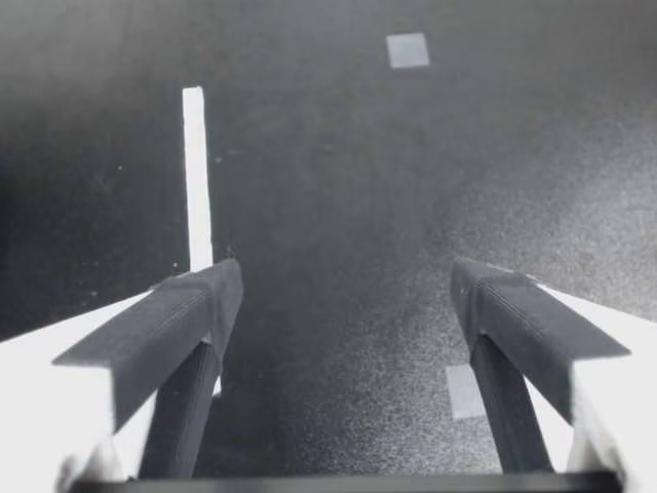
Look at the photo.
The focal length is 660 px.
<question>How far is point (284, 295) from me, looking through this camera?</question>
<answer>About 27.8 cm</answer>
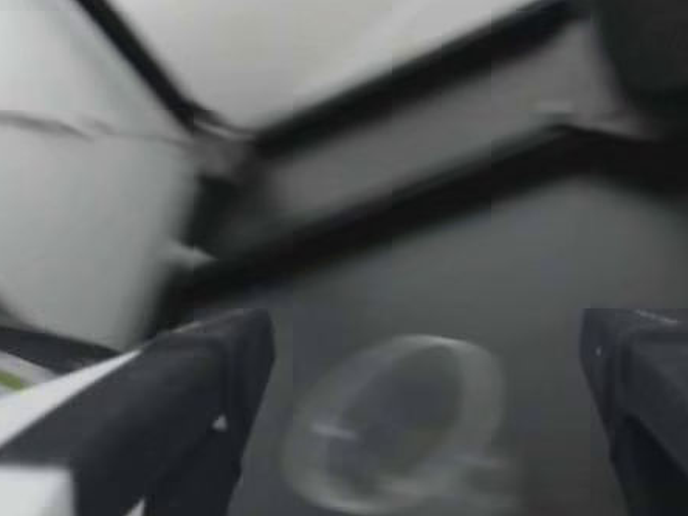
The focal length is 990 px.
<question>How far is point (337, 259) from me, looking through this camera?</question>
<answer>About 66.0 cm</answer>
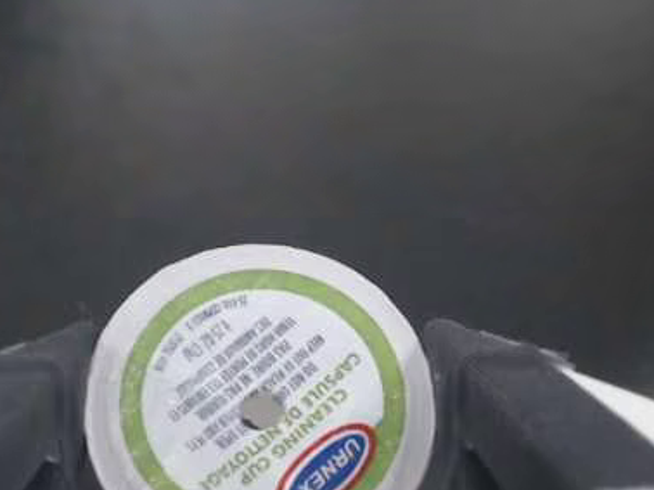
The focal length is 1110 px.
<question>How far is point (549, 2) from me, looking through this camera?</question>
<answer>About 39.5 cm</answer>
